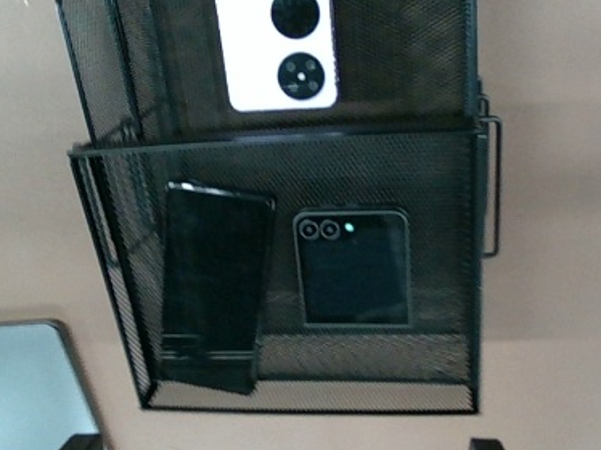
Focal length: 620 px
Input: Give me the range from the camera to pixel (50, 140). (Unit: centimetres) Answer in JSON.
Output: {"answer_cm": 55.8}
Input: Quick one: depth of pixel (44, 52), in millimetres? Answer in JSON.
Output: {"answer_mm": 525}
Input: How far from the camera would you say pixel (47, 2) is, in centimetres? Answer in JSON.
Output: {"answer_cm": 50.8}
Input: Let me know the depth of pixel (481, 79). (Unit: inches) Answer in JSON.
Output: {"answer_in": 18.3}
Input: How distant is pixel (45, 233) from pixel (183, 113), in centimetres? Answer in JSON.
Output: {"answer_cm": 19.2}
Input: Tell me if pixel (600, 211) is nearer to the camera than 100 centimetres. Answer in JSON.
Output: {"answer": true}
